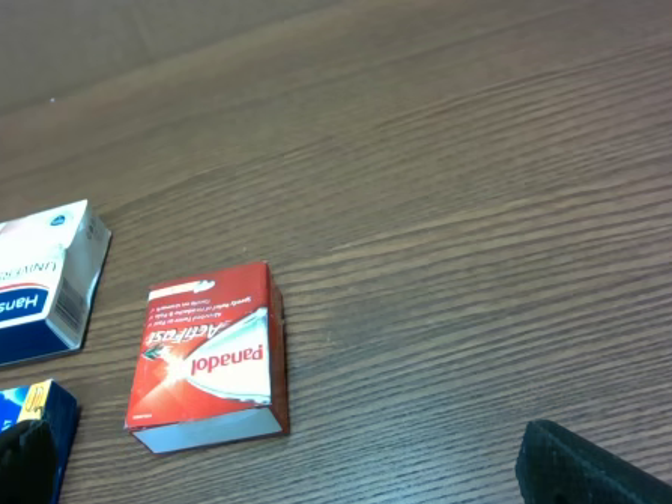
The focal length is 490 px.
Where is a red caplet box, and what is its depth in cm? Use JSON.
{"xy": [209, 391], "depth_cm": 21.9}
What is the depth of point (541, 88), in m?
0.355
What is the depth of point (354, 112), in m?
0.395
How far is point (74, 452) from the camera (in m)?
0.254
